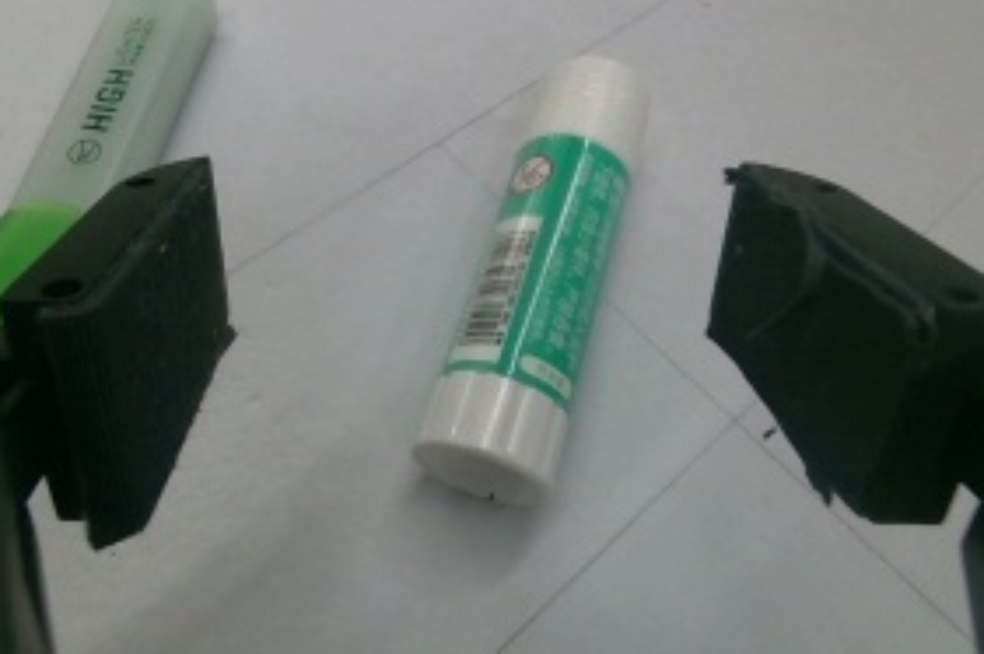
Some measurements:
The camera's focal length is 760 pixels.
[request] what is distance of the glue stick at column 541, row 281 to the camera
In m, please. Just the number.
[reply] 0.138
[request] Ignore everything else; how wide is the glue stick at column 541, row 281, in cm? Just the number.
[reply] 2.1
